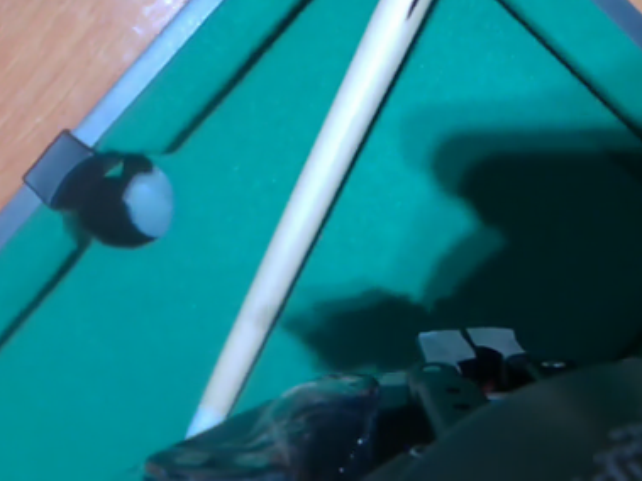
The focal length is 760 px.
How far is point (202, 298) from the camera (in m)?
0.289
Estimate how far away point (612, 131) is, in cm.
28.4
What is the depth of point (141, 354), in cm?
29.0
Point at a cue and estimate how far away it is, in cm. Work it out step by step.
Location: (353, 114)
Edge pixels: (315, 141), (353, 160)
Apparent size = sqrt((353 - 315)^2 + (160 - 141)^2) = 42 px
Physical size ≈ 1.5 cm
Depth = focal length * physical size / apparent size = 760 * 1.5 / 42 = 27.1 cm
